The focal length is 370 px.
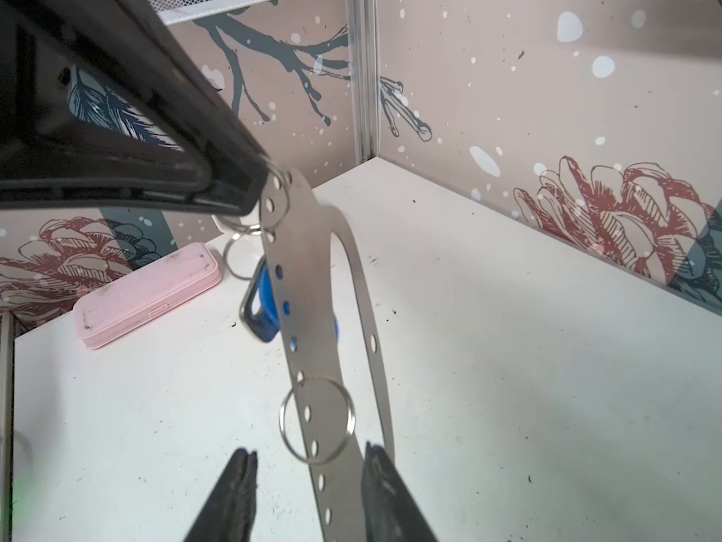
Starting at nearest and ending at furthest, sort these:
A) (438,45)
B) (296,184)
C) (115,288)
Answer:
(296,184) < (115,288) < (438,45)

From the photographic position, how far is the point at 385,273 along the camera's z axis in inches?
21.05

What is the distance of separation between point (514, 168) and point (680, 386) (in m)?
0.34

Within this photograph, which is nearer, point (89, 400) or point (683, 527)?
point (683, 527)

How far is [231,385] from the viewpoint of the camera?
0.41 m

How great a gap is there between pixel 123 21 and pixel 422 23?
663mm

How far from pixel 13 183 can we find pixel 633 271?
649 mm

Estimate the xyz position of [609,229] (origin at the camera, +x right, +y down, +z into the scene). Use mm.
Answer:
(331, -55, 551)

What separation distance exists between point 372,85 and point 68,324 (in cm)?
67.4

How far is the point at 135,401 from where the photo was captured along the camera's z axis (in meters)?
0.40

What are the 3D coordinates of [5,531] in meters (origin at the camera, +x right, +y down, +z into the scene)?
(-0.334, 0.229, 0.308)

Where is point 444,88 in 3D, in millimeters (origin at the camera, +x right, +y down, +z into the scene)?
(137, -291, 638)

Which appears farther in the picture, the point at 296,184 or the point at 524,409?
the point at 524,409

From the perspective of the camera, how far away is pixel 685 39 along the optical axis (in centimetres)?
41.5

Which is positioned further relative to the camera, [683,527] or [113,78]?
[683,527]

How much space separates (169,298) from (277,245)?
46.0cm

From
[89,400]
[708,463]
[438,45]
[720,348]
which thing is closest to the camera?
[708,463]

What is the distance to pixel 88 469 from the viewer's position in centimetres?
34.9

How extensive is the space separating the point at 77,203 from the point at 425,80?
0.68m

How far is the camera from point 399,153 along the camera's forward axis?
0.79 meters

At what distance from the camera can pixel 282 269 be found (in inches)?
4.18

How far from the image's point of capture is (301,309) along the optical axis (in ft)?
0.36

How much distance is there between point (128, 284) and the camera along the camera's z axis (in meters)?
0.50
